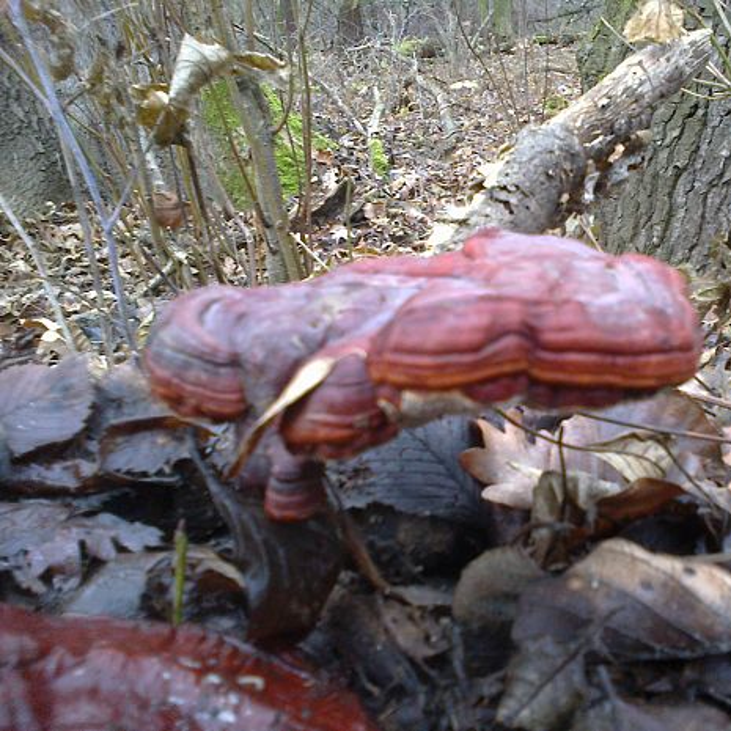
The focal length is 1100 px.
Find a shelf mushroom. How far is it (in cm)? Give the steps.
Position in the image: (423, 343)
Opposite edges: (154, 381), (692, 310)
Apparent size = sqrt((692 - 154)^2 + (381 - 310)^2) = 543 px
True size: about 10.8 cm
Depth = focal length * true size / apparent size = 1100 * 10.8 / 543 = 21.9 cm
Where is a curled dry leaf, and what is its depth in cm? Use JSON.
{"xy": [646, 602], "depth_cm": 24.3}
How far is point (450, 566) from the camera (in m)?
0.280
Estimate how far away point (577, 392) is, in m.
0.214
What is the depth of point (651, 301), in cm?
22.0
